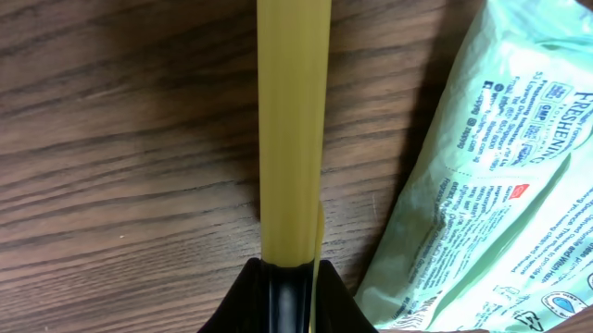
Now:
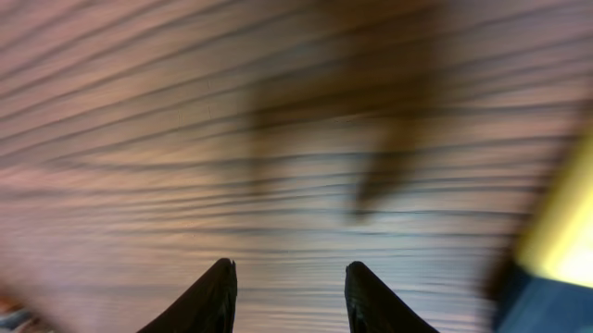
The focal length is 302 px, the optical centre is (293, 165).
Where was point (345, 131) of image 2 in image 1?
[102, 111]
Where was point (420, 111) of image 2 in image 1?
[171, 81]
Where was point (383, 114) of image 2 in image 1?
[135, 87]
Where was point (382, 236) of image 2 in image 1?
[184, 217]
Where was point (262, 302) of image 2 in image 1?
[87, 317]
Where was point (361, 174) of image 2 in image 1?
[138, 155]
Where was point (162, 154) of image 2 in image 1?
out of view
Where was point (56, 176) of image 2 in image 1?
out of view
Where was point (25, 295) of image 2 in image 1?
out of view
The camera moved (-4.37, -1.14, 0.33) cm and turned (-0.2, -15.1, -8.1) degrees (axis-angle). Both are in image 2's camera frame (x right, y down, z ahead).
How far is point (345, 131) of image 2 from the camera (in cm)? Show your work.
In image 1: (102, 111)
Lens distortion: small
Corrected for the turn = (102, 111) rotated by (0.2, 15.1, 8.1) degrees = (207, 98)
Disparity in x = 207 - 345 = -138 px
Pixels from centre = 207 - 293 = -86 px
Depth = (focal length * move right - pixels from centre * move ahead) / disparity = (302 * (-4.37) - (-86) * 0.33) / (-138) = (-1319.74 - (-28.38)) / (-138) = -1291.36 / (-138) = 9.4 cm
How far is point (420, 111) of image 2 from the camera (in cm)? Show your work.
In image 1: (171, 81)
Lens distortion: small
Corrected for the turn = (171, 81) rotated by (0.2, 15.1, 8.1) degrees = (268, 75)
Disparity in x = 268 - 420 = -152 px
Pixels from centre = 268 - 293 = -25 px
Depth = (focal length * move right - pixels from centre * move ahead) / disparity = (302 * (-4.37) - (-25) * 0.33) / (-152) = (-1319.74 - (-8.25)) / (-152) = -1311.49 / (-152) = 8.6 cm
